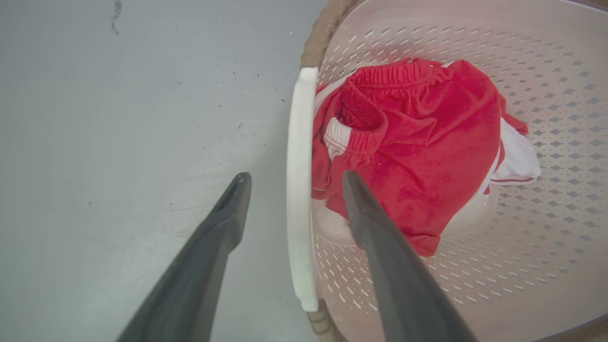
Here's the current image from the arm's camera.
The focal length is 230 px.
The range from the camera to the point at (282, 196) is 28.2 centimeters.
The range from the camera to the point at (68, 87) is 26.3 centimeters.
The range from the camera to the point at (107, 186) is 27.0 centimeters.
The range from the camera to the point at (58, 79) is 26.2 centimeters.
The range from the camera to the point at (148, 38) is 26.8 centimeters.
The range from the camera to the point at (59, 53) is 26.1 centimeters.
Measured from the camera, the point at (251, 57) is 27.8 centimeters away.
